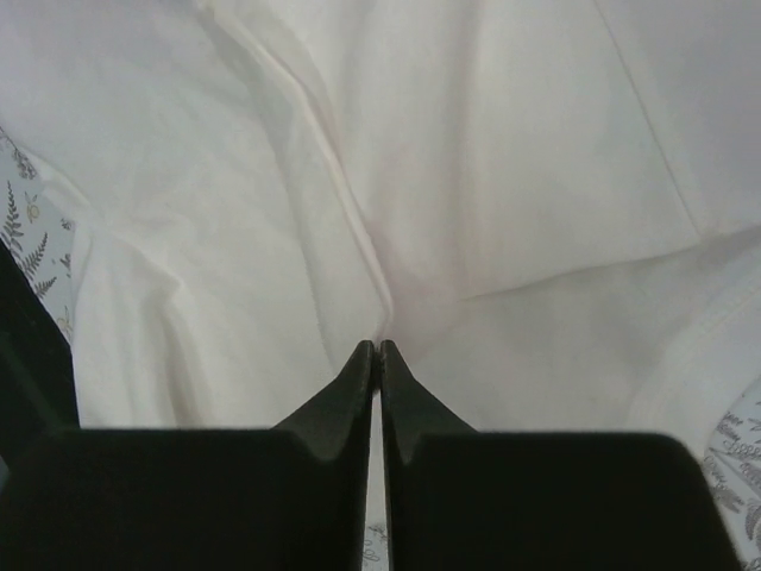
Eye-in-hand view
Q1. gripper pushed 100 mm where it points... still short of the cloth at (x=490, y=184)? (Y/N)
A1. N.

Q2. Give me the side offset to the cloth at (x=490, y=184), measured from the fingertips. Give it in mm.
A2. 47 mm right.

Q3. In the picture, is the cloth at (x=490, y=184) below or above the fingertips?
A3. Above.

